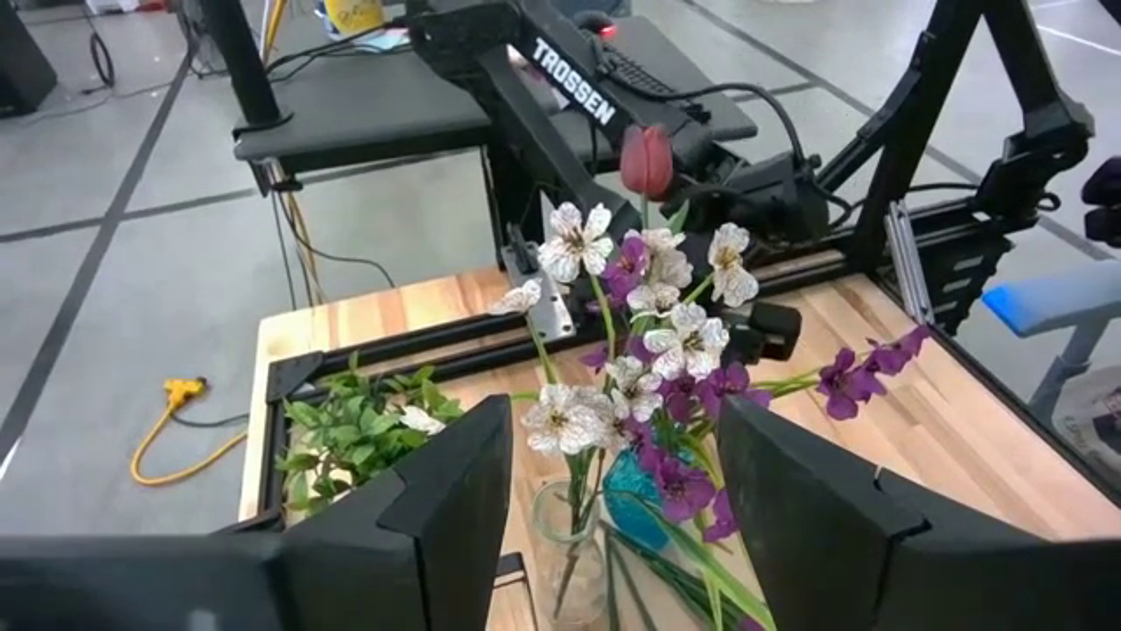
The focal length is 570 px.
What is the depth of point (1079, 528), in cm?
49.1
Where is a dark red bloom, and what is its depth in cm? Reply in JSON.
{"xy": [648, 149], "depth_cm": 47.2}
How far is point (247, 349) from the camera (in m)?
1.952
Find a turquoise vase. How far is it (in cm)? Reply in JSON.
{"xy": [633, 523], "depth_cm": 49.6}
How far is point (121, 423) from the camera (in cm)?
174.7
